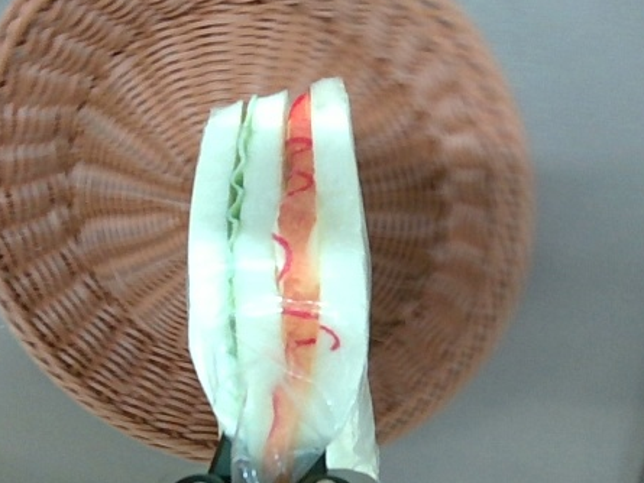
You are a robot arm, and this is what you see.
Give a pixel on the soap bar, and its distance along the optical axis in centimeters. No soap bar in this image
Locate the basket with one point. (115, 125)
Give a pixel on the sandwich, and its distance along the optical axis in centimeters. (282, 342), 13.8 cm
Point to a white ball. Not in the image
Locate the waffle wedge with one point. Can't see any waffle wedge
